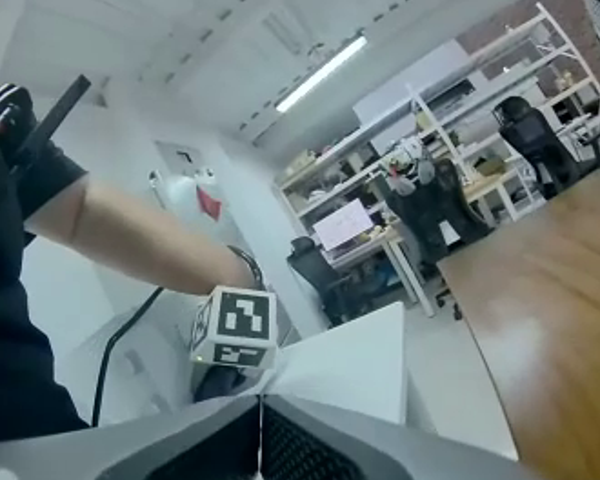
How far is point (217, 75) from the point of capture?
245.9 cm

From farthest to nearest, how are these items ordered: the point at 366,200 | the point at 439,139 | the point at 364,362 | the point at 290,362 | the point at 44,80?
the point at 366,200 > the point at 439,139 > the point at 44,80 > the point at 290,362 > the point at 364,362

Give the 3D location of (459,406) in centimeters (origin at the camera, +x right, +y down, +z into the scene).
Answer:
(73.9, 72.7, 104.9)

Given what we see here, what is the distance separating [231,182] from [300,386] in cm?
204.6

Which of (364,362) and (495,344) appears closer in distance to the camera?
(495,344)

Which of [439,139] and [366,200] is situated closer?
[439,139]

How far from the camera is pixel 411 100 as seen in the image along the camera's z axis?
2871 millimetres

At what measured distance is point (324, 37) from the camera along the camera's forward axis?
2.749m

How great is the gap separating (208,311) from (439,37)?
4287 mm

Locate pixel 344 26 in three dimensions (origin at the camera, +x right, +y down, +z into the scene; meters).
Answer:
(0.543, -2.381, 2.727)

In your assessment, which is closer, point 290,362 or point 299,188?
point 290,362

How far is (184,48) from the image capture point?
6.350 ft

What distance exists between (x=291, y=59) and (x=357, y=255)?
89.06 inches

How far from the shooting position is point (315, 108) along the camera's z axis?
3565 mm

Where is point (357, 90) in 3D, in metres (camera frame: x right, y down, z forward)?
(0.756, -1.920, 3.368)

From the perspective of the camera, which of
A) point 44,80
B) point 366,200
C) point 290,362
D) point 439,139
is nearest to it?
point 290,362

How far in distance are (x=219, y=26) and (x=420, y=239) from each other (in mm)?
2284

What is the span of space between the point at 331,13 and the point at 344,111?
145.8 centimetres

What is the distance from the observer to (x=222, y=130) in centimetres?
340.3

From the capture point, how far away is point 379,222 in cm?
303.5

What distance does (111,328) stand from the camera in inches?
13.48

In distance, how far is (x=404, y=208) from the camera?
189.3 cm

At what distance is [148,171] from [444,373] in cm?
216.3
